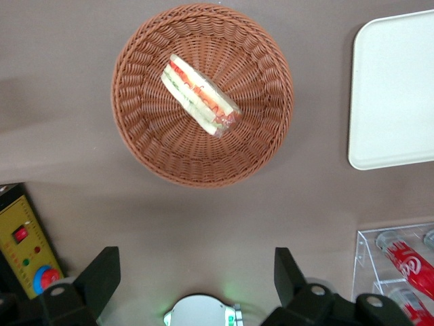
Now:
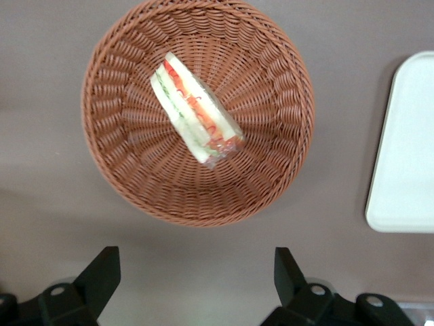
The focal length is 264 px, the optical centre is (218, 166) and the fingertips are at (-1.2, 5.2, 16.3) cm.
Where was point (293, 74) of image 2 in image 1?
[270, 56]
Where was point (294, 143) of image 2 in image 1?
[280, 110]
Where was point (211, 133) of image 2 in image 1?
[215, 112]
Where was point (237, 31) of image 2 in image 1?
[222, 28]
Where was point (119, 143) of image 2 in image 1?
[143, 132]
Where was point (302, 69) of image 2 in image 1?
[277, 51]
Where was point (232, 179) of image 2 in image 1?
[236, 146]
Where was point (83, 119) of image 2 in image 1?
[114, 117]
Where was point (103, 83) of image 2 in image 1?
[125, 86]
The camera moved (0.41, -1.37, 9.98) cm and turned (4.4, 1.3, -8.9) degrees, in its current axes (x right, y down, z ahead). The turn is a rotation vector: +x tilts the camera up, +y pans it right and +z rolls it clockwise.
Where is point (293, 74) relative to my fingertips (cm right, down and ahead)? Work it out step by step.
In image 1: (270, 56)
Lens distortion: small
Without the rotation = (270, 56) rotated by (-4.4, -1.3, 8.9) degrees = (277, 88)
Shift in x = 277 - 293 = -16 px
Pixels from centre = 277 - 218 = 59 px
Depth = (focal length · move right - pixels from centre · move ahead) / shift = (264 · 0.41 - 59 · 9.98) / (-16) = (108.24 - 588.82) / (-16) = -480.58 / (-16) = 30.0 cm
Right of the camera = (x - centre x) · depth / focal length = (293 - 218) · 30.0 / 264 = 8.5 cm
Down from the camera = (y - centre y) · depth / focal length = (74 - 166) · 30.0 / 264 = -10.5 cm
From the fingertips = (right, down, depth) - fingertips = (8.5, -10.5, 30.0) - (-1.2, 5.2, 16.3) = (9.7, -15.7, 13.7) cm
If I closed now, would that point be between the fingertips? no
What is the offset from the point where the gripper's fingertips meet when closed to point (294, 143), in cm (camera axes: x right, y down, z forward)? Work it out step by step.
In image 1: (280, 110)
Lens distortion: small
Without the rotation = (280, 110) rotated by (-4.4, -1.3, 8.9) degrees = (279, 141)
Shift in x = 279 - 294 = -15 px
Pixels from centre = 279 - 218 = 61 px
Depth = (focal length · move right - pixels from centre · move ahead) / shift = (264 · 0.41 - 61 · 9.98) / (-15) = (108.24 - 608.78) / (-15) = -500.54 / (-15) = 33.4 cm
Right of the camera = (x - centre x) · depth / focal length = (294 - 218) · 33.4 / 264 = 9.6 cm
Down from the camera = (y - centre y) · depth / focal length = (143 - 166) · 33.4 / 264 = -2.9 cm
From the fingertips = (right, down, depth) - fingertips = (9.6, -2.9, 33.4) - (-1.2, 5.2, 16.3) = (10.8, -8.1, 17.1) cm
If I closed now, would that point be between the fingertips? no
